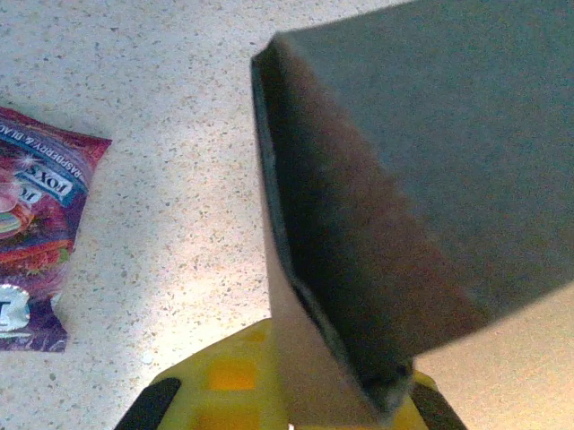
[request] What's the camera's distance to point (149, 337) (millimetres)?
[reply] 277mm
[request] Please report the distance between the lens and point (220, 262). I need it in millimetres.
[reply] 300mm
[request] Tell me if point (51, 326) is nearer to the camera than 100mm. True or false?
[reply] False
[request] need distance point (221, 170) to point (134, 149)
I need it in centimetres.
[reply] 7.1cm
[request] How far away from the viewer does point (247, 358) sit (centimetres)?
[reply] 7.1cm
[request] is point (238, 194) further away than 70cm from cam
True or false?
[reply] False
